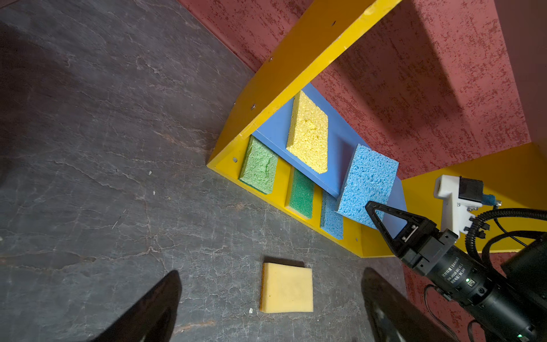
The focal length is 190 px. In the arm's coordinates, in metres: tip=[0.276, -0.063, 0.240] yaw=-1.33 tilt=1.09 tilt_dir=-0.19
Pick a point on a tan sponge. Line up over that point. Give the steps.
Tan sponge: at (287, 288)
Where the gripper would land: (159, 278)
Gap right in the picture ≈ 0.210 m
Gap up in the picture ≈ -0.017 m
Picture right, in the arm's axes = (cos(yaw), sin(yaw)) = (cos(-1.33), sin(-1.33)) = (0.238, -0.971)
Picture up, in the arm's axes = (-sin(yaw), cos(yaw)) = (0.971, 0.238)
Move = gap right * picture right + gap up * picture up = 0.210 * (0.238, -0.971) + (-0.017) * (0.971, 0.238) = (0.033, -0.208) m
Goal = tip + move = (0.276, -0.063) + (0.033, -0.208) = (0.309, -0.271) m
Length of the move = sqrt(0.033^2 + (-0.208)^2) = 0.211 m
Lined up to begin with (within 0.02 m)? 0.211 >= 0.02, so no
